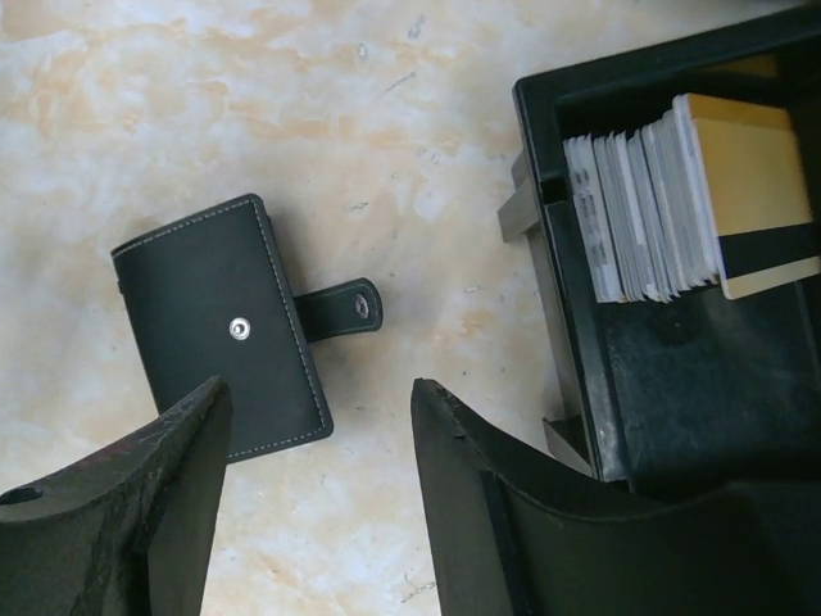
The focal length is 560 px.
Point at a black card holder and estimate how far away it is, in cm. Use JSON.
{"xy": [223, 324], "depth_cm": 23.0}
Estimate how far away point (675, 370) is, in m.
0.229
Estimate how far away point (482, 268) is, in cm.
23.9
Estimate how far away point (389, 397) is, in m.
0.246
